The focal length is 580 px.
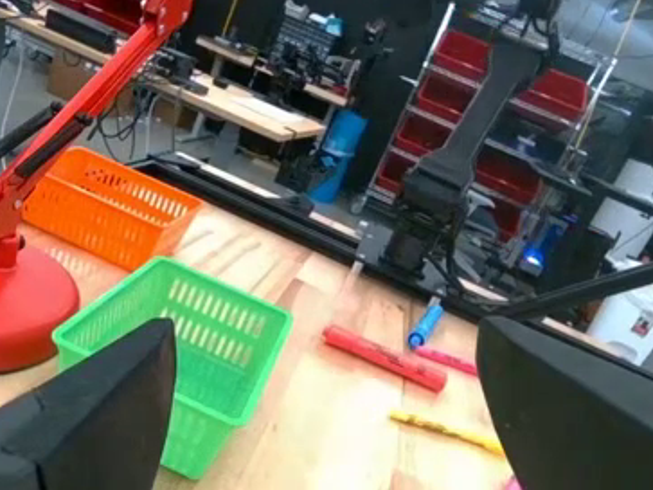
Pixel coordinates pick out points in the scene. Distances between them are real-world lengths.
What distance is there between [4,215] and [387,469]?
31.3 centimetres

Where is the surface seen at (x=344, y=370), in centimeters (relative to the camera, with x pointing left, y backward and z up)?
(-1.5, -52.0, -11.1)

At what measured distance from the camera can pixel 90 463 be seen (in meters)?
0.067

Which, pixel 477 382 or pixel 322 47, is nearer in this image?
pixel 477 382

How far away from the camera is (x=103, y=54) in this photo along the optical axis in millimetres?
2094

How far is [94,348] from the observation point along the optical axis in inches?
13.50

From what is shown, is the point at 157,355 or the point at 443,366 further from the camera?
the point at 443,366

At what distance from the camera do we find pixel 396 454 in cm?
43.4

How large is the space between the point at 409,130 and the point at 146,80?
326.8cm

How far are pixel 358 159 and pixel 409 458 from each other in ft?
15.785

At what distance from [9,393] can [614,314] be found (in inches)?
168.27

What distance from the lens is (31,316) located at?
1.174 ft

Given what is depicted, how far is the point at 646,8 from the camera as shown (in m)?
4.615

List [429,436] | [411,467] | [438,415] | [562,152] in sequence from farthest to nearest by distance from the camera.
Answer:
[562,152]
[438,415]
[429,436]
[411,467]

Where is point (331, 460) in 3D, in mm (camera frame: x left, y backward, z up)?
(-3, -396, -146)

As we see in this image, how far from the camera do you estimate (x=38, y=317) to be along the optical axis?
1.180ft

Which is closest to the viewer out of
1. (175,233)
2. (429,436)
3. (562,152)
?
(429,436)

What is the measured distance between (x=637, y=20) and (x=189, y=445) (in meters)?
5.318

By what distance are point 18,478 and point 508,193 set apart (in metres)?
5.055

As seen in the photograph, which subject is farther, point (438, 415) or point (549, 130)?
point (549, 130)

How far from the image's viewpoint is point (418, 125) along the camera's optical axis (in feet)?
16.381

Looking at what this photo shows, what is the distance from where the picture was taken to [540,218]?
15.377 feet

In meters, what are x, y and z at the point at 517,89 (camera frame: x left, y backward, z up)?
(-0.256, -0.810, 0.210)
